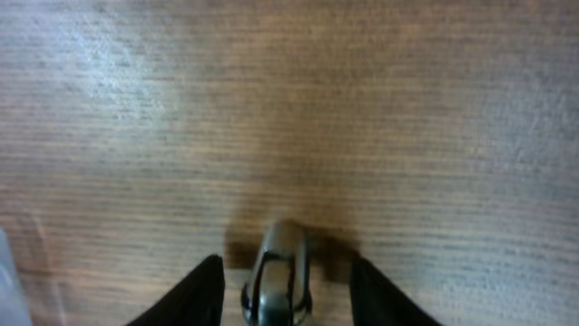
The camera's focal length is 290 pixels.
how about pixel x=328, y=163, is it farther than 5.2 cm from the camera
Yes
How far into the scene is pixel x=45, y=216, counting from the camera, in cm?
I'd say 10.6 cm.
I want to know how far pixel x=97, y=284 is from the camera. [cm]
The depth is 11.1 cm.
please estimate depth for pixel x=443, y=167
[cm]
Around 8.8 cm.
